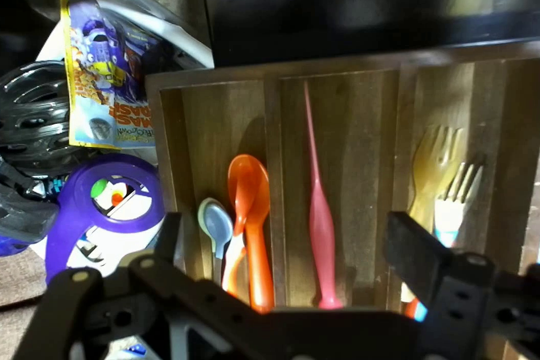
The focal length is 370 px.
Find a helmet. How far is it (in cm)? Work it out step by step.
Location: (16, 125)
Edge pixels: (0, 77), (36, 174)
Apparent size = √((36 − 0)² + (174 − 77)²) = 103 px
Actual size ≈ 17.6 cm
Distance from the camera = focal length × actual size / apparent size = 370 × 17.6 / 103 = 63.2 cm
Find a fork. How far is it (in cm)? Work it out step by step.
Location: (454, 200)
Edge pixels: (438, 195), (468, 208)
Apparent size = √((468 − 438)² + (208 − 195)²) = 33 px
Actual size ≈ 2.2 cm
Distance from the camera = focal length × actual size / apparent size = 370 × 2.2 / 33 = 24.7 cm
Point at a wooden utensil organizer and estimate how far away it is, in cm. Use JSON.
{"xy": [227, 111], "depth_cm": 26.2}
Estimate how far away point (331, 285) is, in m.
0.27
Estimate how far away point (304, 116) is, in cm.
24.9
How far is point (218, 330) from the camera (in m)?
0.08
